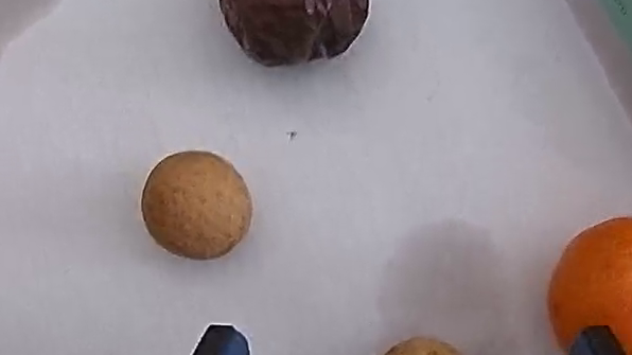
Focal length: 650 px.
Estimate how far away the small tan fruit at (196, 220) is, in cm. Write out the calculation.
Real size ≈ 2.5 cm
Edge pixels: (196, 151), (196, 259)
Size in pixels = 259 - 151 = 108 px
Distance = focal length · real size / size in pixels = 650 · 2.5 / 108 = 15.0 cm
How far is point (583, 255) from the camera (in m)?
0.135
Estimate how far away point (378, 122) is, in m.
0.167
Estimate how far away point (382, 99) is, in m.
0.169
